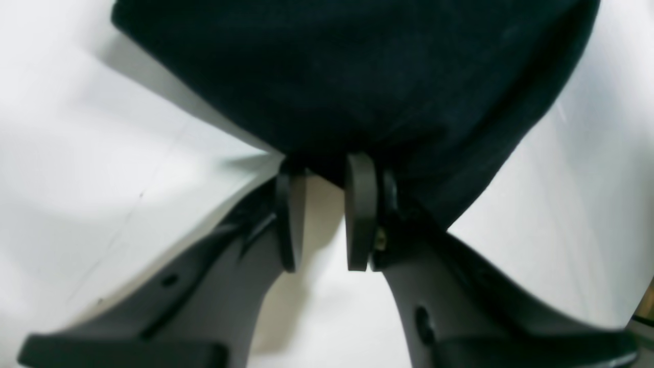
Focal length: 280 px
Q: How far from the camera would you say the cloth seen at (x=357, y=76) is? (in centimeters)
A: 10.8
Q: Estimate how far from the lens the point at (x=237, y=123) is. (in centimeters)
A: 10.3
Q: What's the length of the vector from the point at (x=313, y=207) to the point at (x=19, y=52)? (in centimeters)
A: 11.3
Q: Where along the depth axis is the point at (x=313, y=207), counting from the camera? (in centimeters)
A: 11.4
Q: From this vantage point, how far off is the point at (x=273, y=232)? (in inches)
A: 3.4
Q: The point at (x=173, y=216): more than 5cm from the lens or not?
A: yes
